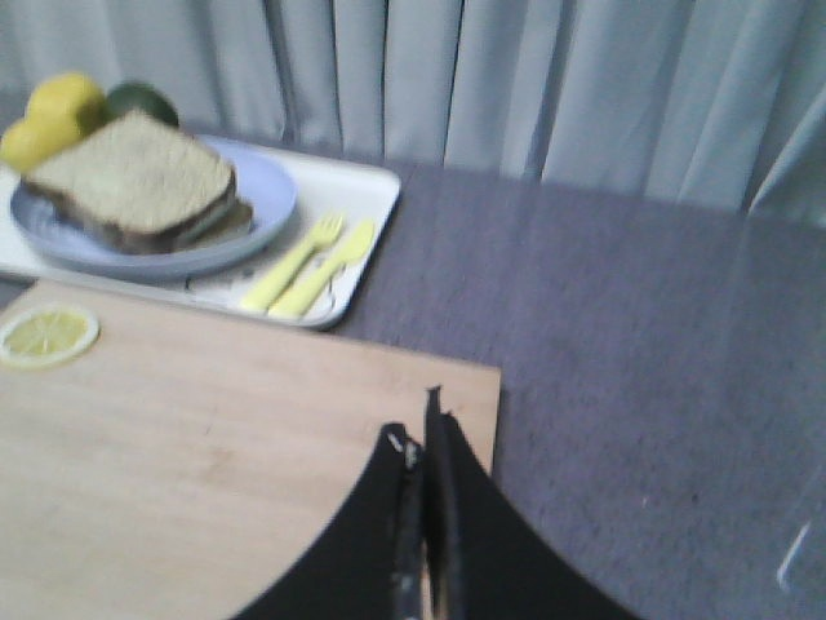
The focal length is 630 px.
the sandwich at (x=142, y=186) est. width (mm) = 154
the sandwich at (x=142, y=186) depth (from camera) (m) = 0.50
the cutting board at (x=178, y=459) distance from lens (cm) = 33
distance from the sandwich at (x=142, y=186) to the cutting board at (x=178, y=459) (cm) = 25
